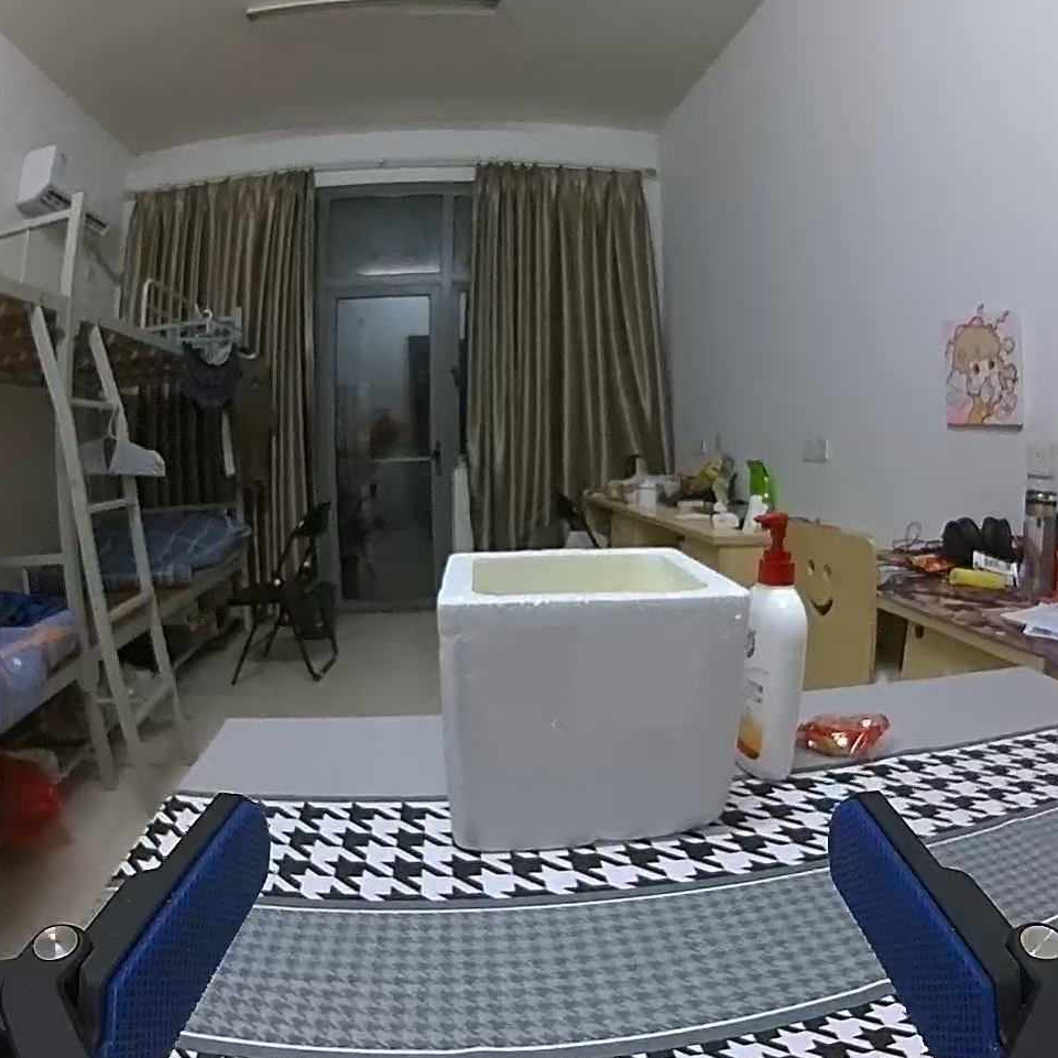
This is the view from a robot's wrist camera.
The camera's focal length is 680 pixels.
Measured side to side, is the white foam box larger than 0.24 meters? Answer yes or no.

no

how far the small red packet at column 838, row 739 from the white foam box at column 593, row 669
Use m.

approximately 0.263 meters

I need to know which is nearer the camera, the white foam box or the small red packet.

the white foam box

